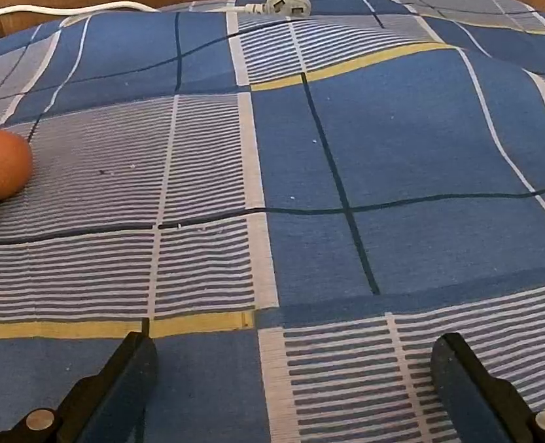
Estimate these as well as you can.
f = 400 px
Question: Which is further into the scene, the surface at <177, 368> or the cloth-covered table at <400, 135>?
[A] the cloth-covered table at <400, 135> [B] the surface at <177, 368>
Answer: A

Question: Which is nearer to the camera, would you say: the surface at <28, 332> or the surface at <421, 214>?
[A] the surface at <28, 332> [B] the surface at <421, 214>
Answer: A

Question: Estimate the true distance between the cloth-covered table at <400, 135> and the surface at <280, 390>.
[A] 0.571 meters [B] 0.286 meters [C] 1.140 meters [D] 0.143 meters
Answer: D

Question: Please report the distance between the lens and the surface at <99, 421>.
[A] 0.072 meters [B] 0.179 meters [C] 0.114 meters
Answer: A

